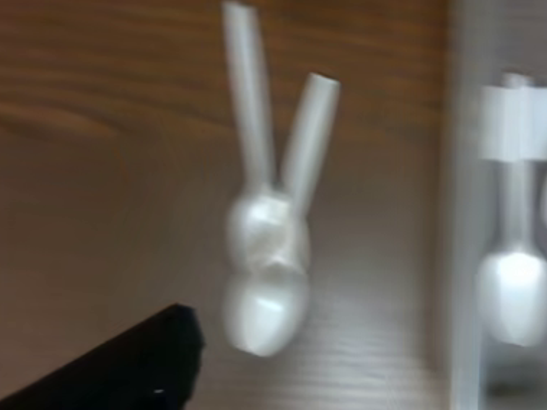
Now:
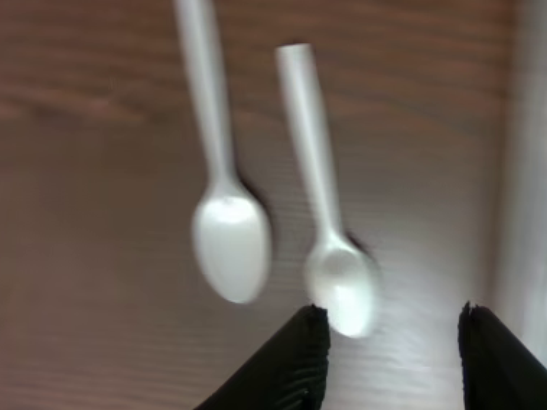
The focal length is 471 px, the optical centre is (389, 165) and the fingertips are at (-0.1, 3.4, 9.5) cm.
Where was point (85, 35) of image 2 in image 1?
[66, 56]
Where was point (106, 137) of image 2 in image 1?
[81, 151]
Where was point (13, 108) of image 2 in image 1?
out of view
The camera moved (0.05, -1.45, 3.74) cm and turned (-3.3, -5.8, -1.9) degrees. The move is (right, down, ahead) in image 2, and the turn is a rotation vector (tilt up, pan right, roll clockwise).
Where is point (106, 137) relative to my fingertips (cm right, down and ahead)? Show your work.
Match in image 1: (81, 151)
Lens distortion: small
With the camera's turn undone = (81, 151) rotated by (3.3, 5.8, 1.9) degrees = (145, 116)
Parallax in x = 145 − 106 = 39 px
Pixels from centre = 145 − 389 = -244 px
Depth = (focal length × move right − pixels from centre × move ahead) ÷ parallax = (471 × 0.05 − (-244) × 3.74) ÷ 39 = (23.55 − (-912.56)) ÷ 39 = 936.11 ÷ 39 = 24.0 cm
Right of the camera ≈ -14.6 cm
Down from the camera ≈ -1.4 cm
From the fingertips = (right, down, depth) − fingertips = (-14.6, -1.4, 24.0) − (-0.1, 3.4, 9.5) = (-14.5, -4.8, 14.5) cm
Would the fingertips close on that exact spot? no
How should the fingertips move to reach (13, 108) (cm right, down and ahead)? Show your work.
Match in image 1: out of view, so can't triangulate
Depth ≈ 24.1 cm
Right of the camera ≈ -19.5 cm
Down from the camera ≈ -3.0 cm
From the fingertips = (right, down, depth) − fingertips = (-19.5, -3.0, 24.1) − (-0.1, 3.4, 9.5) = (-19.4, -6.4, 14.6) cm
Would the fingertips close on that exact spot? no
